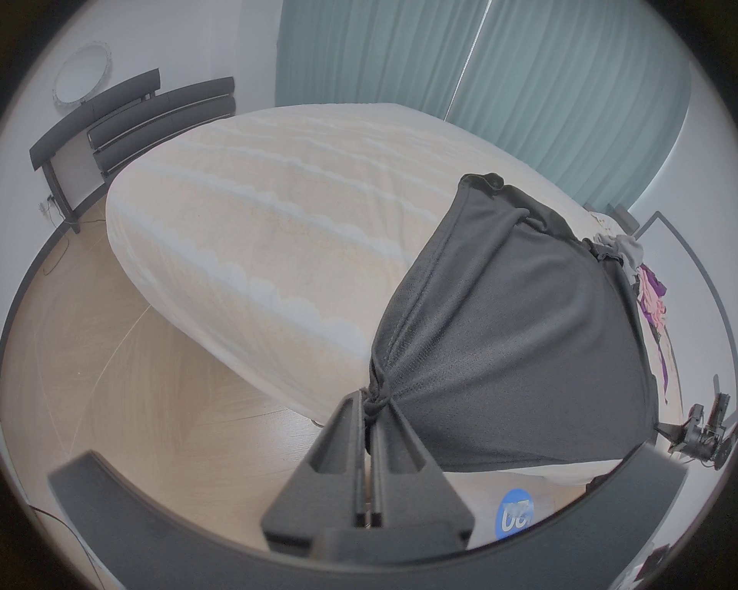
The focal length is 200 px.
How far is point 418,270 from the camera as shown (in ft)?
0.466

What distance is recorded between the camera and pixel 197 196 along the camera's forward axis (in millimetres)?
144

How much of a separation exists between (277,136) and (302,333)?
1.044ft

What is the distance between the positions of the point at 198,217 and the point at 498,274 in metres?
0.270

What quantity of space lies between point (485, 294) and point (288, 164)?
9.64 inches

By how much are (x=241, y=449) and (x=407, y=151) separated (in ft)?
2.307

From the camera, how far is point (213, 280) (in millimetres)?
118

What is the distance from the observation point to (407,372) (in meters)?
0.103

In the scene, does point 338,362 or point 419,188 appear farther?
point 419,188

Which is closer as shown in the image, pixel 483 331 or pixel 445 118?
pixel 483 331

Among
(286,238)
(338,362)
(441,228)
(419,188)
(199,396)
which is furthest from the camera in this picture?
(199,396)

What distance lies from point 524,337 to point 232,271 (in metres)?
0.221

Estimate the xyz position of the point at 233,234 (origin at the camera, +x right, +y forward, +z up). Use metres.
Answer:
(-0.103, 0.131, 0.046)

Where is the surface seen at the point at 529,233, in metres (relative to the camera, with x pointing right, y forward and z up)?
(0.215, 0.214, 0.081)

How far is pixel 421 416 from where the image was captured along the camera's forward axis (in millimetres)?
99

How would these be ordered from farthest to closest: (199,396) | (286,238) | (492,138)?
(492,138)
(199,396)
(286,238)

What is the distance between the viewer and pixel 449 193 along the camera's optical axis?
9.25 inches

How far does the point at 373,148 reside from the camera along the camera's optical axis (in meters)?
0.272

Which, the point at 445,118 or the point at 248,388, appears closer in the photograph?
the point at 248,388

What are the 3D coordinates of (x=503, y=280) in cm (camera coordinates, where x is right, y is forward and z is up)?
(12.1, 15.7, 1.2)

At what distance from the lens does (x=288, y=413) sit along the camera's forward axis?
40.7 centimetres

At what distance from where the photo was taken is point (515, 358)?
0.392ft

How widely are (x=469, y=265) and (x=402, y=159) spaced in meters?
0.217
